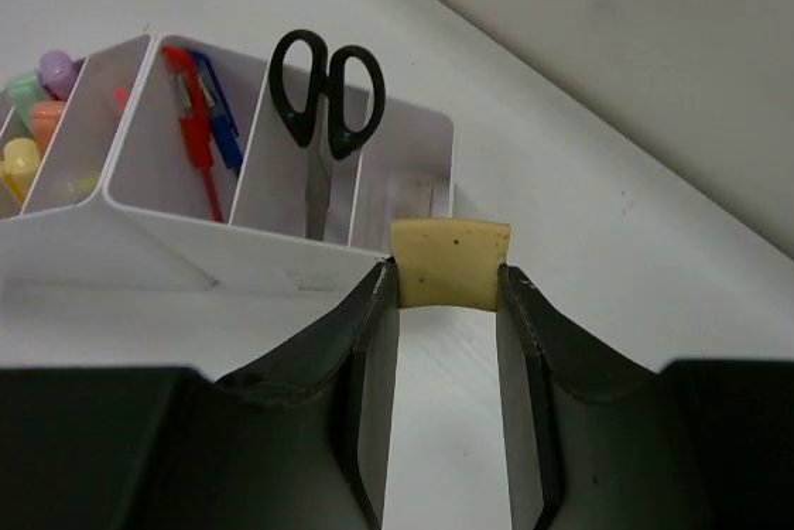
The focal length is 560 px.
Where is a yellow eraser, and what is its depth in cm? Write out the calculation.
Location: (447, 257)
Edges: (397, 262), (498, 265)
Size in pixels = sqrt((498 - 397)^2 + (265 - 262)^2) = 101 px
Actual size ≈ 2.6 cm
Distance from the camera = focal length * actual size / size in pixels = 560 * 2.6 / 101 = 14.4 cm
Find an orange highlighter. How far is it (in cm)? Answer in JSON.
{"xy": [45, 112], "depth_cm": 27.7}
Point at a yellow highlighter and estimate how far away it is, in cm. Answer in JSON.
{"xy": [26, 161], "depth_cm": 25.9}
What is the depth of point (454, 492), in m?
0.299
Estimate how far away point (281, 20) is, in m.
0.446
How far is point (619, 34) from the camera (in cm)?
33.8
